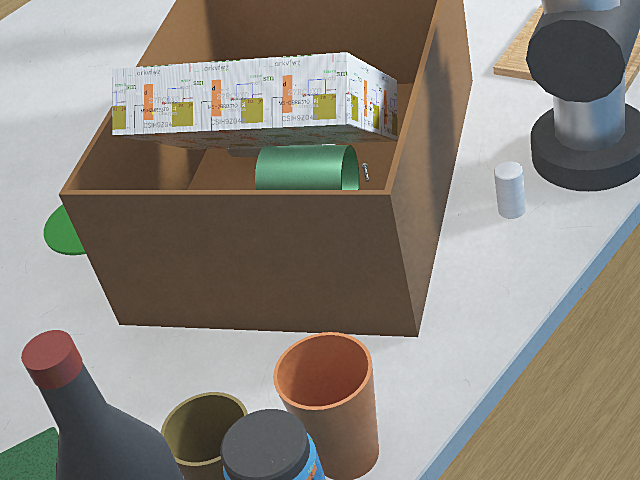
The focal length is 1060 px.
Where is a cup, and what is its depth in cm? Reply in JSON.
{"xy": [328, 382], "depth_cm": 86.2}
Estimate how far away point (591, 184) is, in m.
1.044
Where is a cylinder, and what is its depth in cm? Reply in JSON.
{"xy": [510, 190], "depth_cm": 102.3}
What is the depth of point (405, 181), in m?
0.898
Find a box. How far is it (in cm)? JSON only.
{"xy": [256, 102], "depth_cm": 90.0}
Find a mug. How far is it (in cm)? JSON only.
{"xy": [307, 168], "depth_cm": 103.2}
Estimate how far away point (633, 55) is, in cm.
120.5
